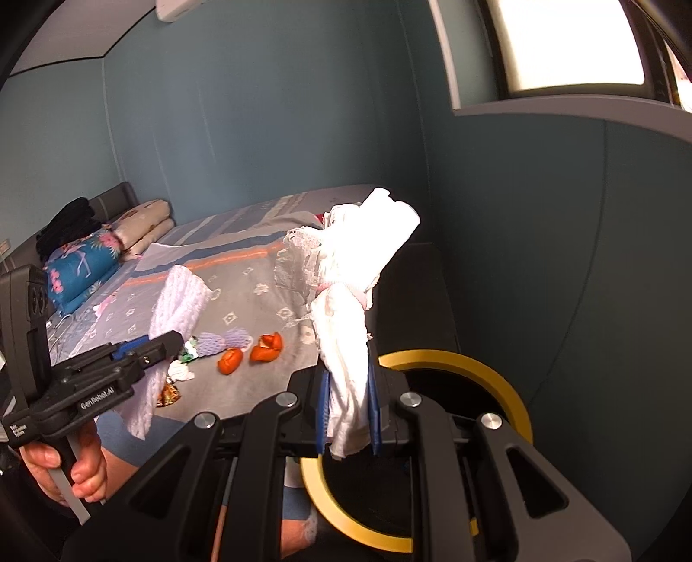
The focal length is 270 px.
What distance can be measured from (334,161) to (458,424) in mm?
1732

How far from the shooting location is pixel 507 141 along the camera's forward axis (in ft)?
1.225

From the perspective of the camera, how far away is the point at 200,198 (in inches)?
73.23

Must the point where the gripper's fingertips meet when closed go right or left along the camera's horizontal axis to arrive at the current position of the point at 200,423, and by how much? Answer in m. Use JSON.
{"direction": "left", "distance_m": 0.045}

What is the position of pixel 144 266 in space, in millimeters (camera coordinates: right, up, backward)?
(-1012, 65, -1044)

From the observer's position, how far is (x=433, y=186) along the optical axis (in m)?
1.428

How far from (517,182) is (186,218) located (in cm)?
236.7

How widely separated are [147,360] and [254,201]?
1.881 m

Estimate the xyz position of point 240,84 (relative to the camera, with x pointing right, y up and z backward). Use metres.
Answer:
(-0.730, 1.331, -1.337)

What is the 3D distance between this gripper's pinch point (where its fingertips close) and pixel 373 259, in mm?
51

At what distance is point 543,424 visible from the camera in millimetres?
287

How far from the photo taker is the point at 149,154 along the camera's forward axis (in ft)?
5.456

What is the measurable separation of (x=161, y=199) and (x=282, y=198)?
126.0 centimetres

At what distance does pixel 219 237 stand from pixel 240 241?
0.543 feet

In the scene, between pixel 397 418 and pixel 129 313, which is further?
pixel 129 313

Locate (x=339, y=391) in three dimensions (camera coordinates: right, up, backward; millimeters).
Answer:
(-3, -43, -97)

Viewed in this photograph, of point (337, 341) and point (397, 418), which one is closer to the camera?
point (397, 418)

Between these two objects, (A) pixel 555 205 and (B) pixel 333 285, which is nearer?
(B) pixel 333 285

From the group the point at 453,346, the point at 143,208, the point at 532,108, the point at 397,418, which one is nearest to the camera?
the point at 397,418

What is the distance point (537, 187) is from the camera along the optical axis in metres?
0.305

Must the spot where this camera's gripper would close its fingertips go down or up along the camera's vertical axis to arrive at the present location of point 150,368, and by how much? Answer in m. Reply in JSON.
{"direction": "down", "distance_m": 0.034}

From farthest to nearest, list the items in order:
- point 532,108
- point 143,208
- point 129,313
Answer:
point 143,208, point 129,313, point 532,108

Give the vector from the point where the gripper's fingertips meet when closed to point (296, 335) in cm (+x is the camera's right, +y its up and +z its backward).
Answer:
(-10.7, -7.8, -41.1)

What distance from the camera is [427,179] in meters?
1.567

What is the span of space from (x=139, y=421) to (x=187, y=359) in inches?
16.82

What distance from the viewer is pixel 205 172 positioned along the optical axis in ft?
5.675

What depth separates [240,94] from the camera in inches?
54.21
